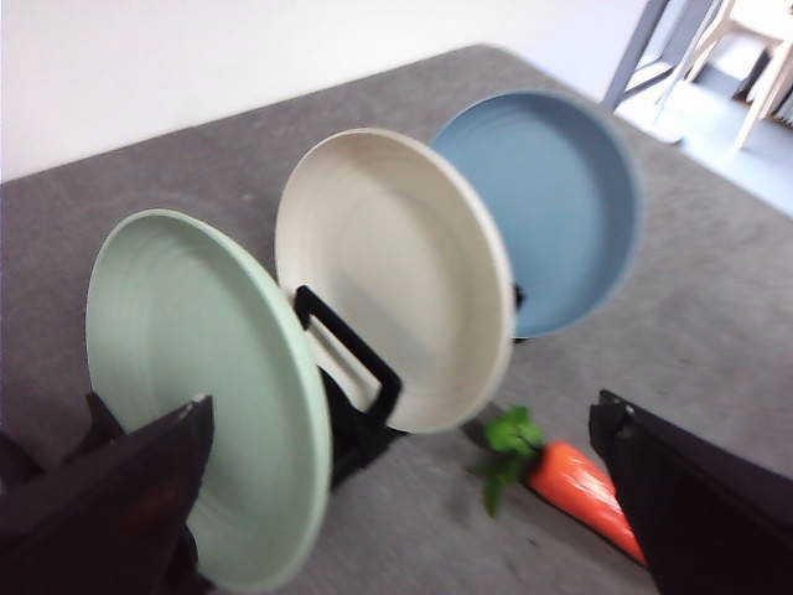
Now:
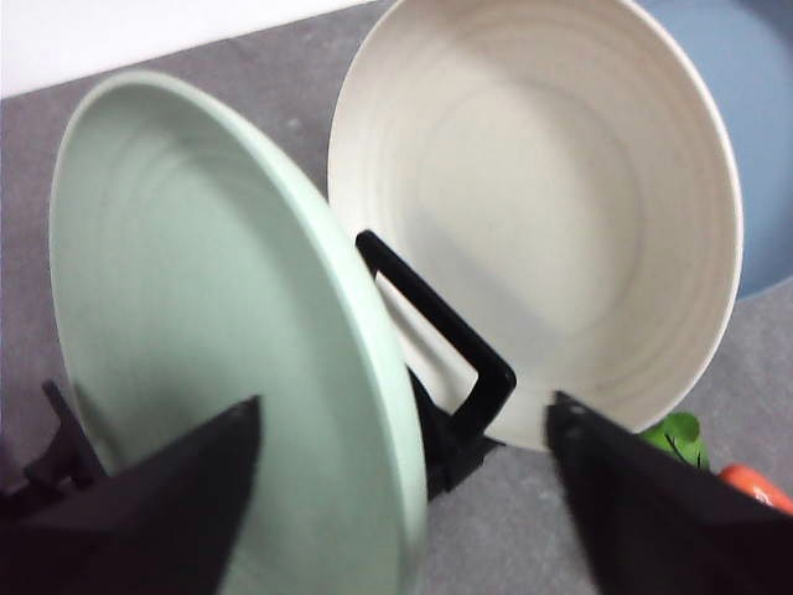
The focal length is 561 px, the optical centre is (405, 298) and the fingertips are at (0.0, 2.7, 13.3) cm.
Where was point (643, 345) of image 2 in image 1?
[476, 359]
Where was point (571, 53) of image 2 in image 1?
[421, 181]
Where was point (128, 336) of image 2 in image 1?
[142, 363]
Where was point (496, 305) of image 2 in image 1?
[392, 336]
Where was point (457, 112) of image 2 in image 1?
[361, 207]
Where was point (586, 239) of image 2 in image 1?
[442, 292]
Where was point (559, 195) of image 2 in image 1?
[424, 263]
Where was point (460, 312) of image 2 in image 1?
[366, 342]
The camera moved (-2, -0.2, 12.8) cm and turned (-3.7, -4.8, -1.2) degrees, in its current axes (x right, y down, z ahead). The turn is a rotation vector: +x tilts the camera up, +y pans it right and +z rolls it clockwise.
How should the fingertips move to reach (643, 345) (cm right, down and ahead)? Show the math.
Match in image 1: (476, 359)
Lens distortion: small
Without the rotation = (476, 359) rotated by (3.7, 4.8, 1.2) degrees = (523, 325)
Disparity in x = 523 - 643 = -120 px
Pixels from centre = 523 - 405 = 118 px
Depth = (focal length · move right - pixels from centre · move ahead) / disparity = (561 · (-2) - 118 · 12.8) / (-120) = (-1122 - 1510.4) / (-120) = -2632.4 / (-120) = 21.9 cm
Right of the camera = (x - centre x) · depth / focal length = (643 - 405) · 21.9 / 561 = 9.3 cm
Down from the camera = (y - centre y) · depth / focal length = (345 - 298) · 21.9 / 561 = 1.8 cm
From the fingertips = (right, down, depth) - fingertips = (9.3, 1.8, 21.9) - (0.0, 2.7, 13.3) = (9.3, -0.9, 8.6) cm
Between the fingers? no
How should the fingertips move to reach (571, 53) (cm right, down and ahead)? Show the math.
Match in image 1: (421, 181)
Lens distortion: small
Without the rotation = (421, 181) rotated by (3.7, 4.8, 1.2) degrees = (472, 143)
Disparity in x = 472 - 571 = -99 px
Pixels from centre = 472 - 405 = 67 px
Depth = (focal length · move right - pixels from centre · move ahead) / disparity = (561 · (-2) - 67 · 12.8) / (-99) = (-1122 - 857.6) / (-99) = -1979.6 / (-99) = 20.0 cm
Right of the camera = (x - centre x) · depth / focal length = (571 - 405) · 20.0 / 561 = 5.9 cm
Down from the camera = (y - centre y) · depth / focal length = (53 - 298) · 20.0 / 561 = -8.7 cm
From the fingertips = (right, down, depth) - fingertips = (5.9, -8.7, 20.0) - (0.0, 2.7, 13.3) = (5.9, -11.4, 6.7) cm
Between the fingers? no
